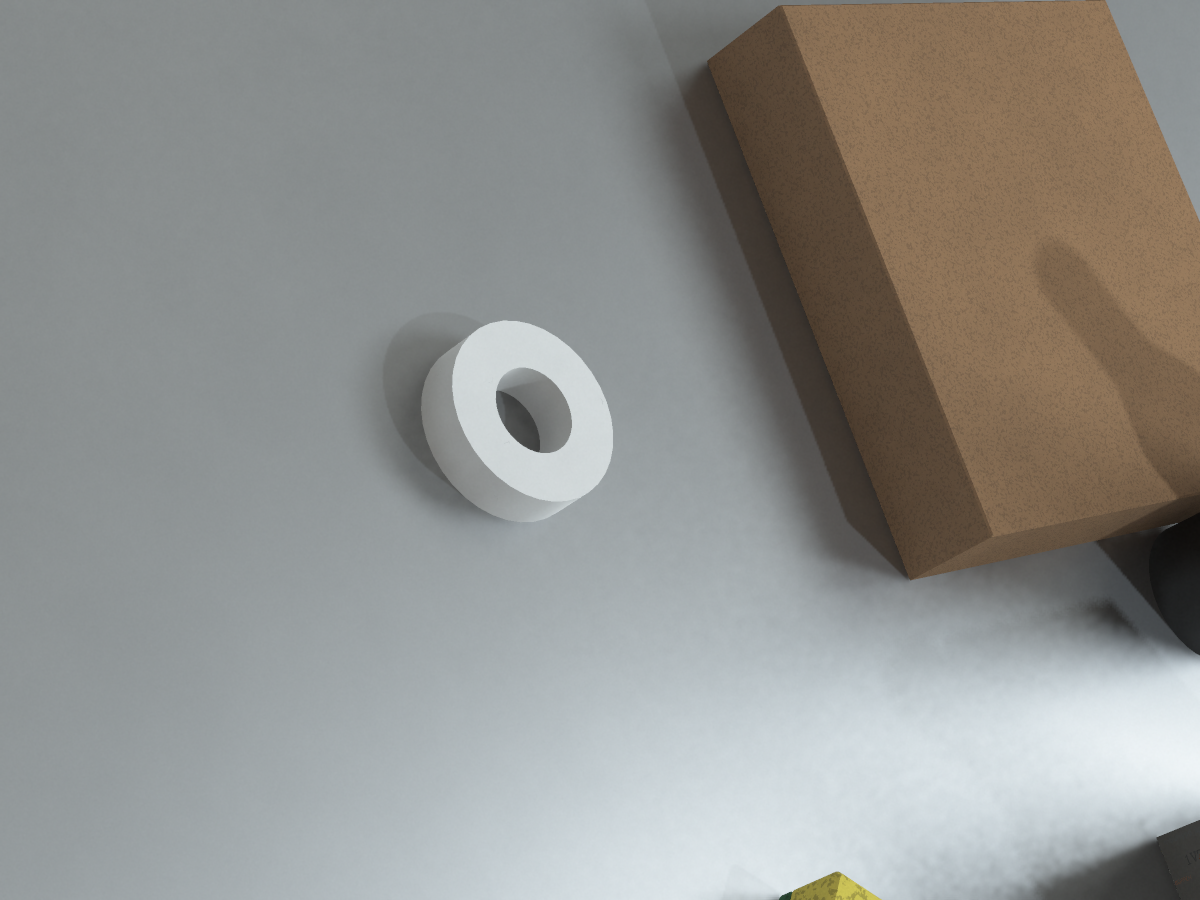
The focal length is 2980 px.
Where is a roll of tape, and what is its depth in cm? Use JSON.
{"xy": [484, 438], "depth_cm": 100.0}
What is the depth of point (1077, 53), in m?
1.25
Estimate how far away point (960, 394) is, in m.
1.12
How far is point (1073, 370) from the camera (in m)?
1.17
